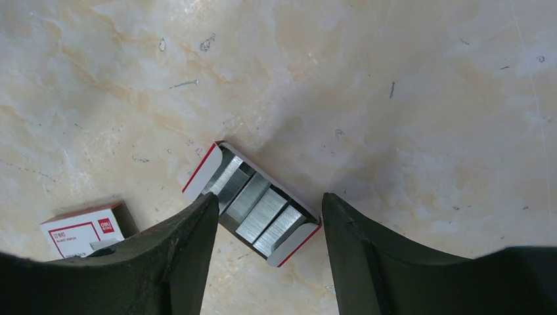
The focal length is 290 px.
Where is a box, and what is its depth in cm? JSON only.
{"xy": [265, 216], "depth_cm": 15.3}
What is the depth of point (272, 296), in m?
0.184
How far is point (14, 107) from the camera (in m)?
0.182
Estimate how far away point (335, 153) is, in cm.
14.3
